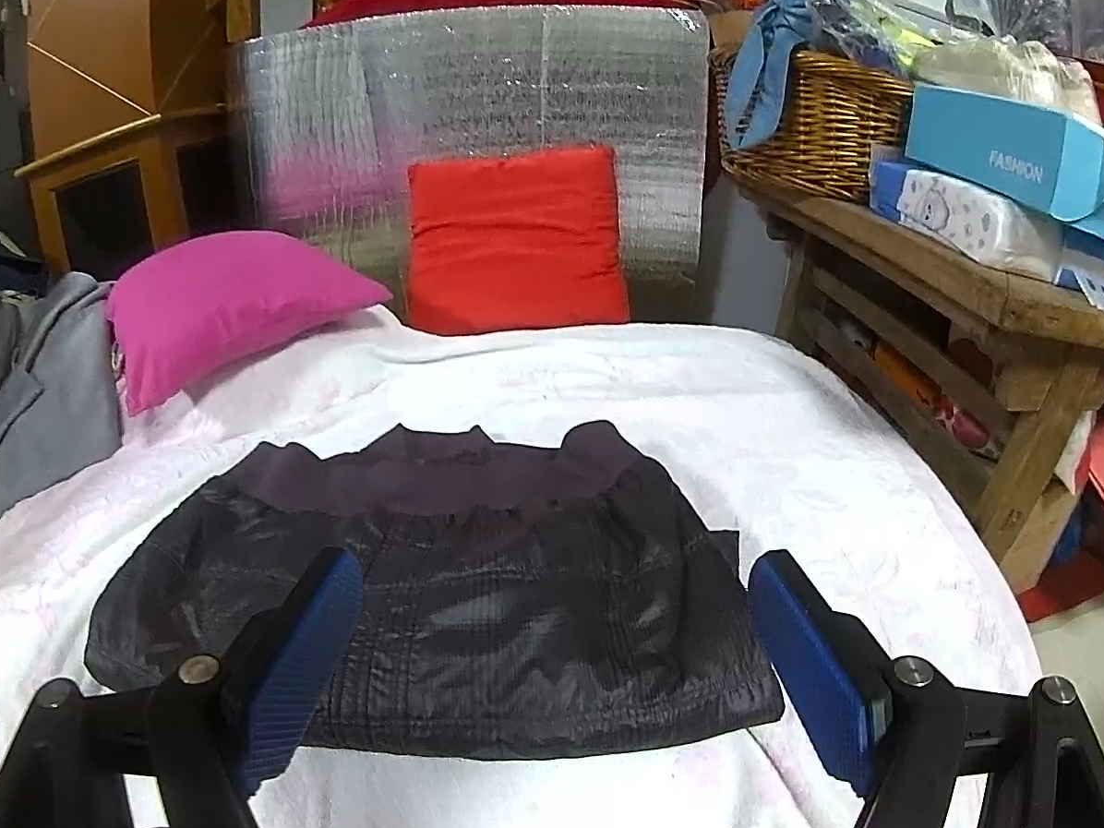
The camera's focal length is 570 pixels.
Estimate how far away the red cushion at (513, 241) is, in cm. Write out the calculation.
Actual span ≈ 38.5 cm
Edges: (409, 249), (620, 233)
Apparent span = √((620 - 409)² + (249 - 233)²) = 212 px
Distance from the camera = focal length × actual span / apparent span = 570 × 38.5 / 212 = 103.5 cm
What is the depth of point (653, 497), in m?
0.441
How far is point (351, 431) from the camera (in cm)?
64.2
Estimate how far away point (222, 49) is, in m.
0.923
